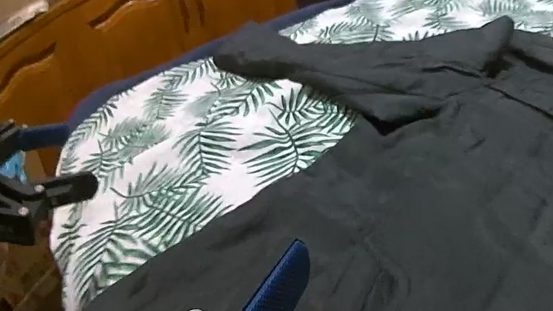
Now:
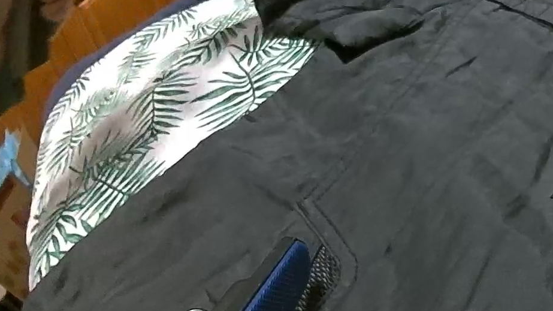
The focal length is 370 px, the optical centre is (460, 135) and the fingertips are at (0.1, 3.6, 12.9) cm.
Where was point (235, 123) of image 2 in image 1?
[292, 176]
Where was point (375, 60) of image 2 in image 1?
[407, 136]
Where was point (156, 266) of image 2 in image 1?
[235, 280]
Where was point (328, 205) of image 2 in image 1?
[383, 243]
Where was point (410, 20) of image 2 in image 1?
[432, 105]
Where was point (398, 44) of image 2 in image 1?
[425, 124]
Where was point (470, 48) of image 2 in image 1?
[480, 130]
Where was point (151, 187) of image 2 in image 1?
[228, 219]
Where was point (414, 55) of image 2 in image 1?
[438, 133]
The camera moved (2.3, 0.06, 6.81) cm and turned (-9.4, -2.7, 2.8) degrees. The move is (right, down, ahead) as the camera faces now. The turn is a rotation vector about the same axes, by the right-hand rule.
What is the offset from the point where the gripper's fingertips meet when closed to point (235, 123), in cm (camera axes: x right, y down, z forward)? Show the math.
In image 1: (292, 176)
Lens distortion: too large to triangulate
Depth by eye ≈ 18.7 cm
Right of the camera ≈ -13.2 cm
Down from the camera ≈ -0.7 cm
From the fingertips = (right, down, depth) - fingertips = (-13.2, -0.7, 18.7) - (0.1, 3.6, 12.9) = (-13.3, -4.3, 5.8) cm
Would closing now pinch that exact spot? no
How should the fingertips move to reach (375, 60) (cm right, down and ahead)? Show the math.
In image 1: (407, 136)
Lens distortion: small
With the camera's turn undone = (407, 136) rotated by (9.4, 2.7, -2.8) degrees = (423, 77)
Shift in x = 423 - 375 = 48 px
Pixels from centre = 423 - 460 = -37 px
Depth = (focal length * move right - pixels from centre * move ahead) / shift = (370 * 2.3 - (-37) * 6.81) / 48 = (851 - (-251.97)) / 48 = 1102.97 / 48 = 23.0 cm
Right of the camera ≈ -5.4 cm
Down from the camera ≈ -4.8 cm
From the fingertips = (right, down, depth) - fingertips = (-5.4, -4.8, 23.0) - (0.1, 3.6, 12.9) = (-5.5, -8.4, 10.1) cm
Would closing now pinch that exact spot? no
